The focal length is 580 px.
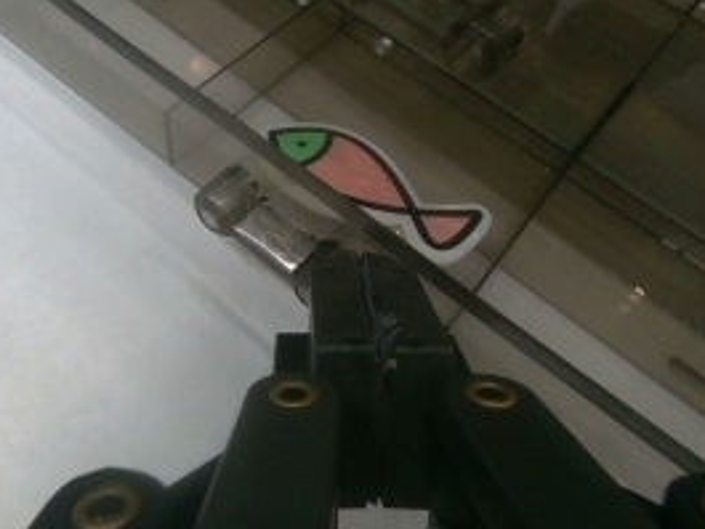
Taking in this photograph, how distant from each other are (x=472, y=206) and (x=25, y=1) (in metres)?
0.132

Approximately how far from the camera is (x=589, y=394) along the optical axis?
125 millimetres

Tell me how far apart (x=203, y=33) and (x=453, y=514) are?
13.7 cm

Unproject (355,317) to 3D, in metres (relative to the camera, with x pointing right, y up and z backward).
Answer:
(0.000, -0.007, -0.081)

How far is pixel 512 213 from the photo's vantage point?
0.143 metres

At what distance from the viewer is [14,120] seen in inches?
5.25

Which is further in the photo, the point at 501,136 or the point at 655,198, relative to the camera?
the point at 501,136

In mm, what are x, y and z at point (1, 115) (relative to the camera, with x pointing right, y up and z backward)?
(-86, 36, -134)

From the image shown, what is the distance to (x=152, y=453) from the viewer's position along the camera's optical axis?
105 mm

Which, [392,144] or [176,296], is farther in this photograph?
[392,144]

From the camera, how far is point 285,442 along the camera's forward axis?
0.061m

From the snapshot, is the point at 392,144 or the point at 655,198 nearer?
the point at 655,198

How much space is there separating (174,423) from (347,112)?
0.087 m

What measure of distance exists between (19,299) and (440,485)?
0.302ft

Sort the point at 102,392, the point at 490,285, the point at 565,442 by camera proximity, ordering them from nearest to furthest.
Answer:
the point at 565,442
the point at 102,392
the point at 490,285

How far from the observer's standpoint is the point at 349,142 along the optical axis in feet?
0.475

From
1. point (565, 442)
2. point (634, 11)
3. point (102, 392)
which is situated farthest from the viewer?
point (102, 392)

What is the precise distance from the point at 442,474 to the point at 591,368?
7.2 centimetres

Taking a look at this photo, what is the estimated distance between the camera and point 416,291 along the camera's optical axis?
89 millimetres

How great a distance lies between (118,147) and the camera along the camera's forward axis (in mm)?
135

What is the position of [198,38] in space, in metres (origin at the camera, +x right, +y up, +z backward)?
(-0.042, 0.061, -0.154)

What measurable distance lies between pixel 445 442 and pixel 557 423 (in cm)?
1.2

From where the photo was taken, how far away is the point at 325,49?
0.157 metres
